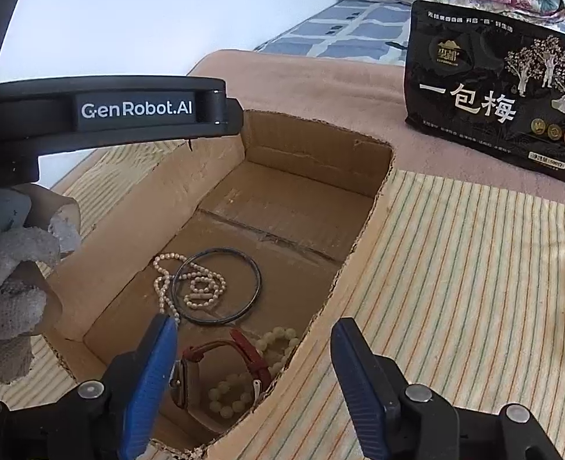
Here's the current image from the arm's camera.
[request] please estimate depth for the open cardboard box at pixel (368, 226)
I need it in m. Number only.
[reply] 0.221
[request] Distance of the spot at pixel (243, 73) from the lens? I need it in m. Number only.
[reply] 0.553
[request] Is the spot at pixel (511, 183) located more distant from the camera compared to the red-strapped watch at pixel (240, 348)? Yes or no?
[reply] yes
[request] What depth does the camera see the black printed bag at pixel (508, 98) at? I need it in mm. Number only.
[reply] 303
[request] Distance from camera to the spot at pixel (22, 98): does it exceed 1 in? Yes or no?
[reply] yes
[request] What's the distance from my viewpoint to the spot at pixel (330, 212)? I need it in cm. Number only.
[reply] 30.3
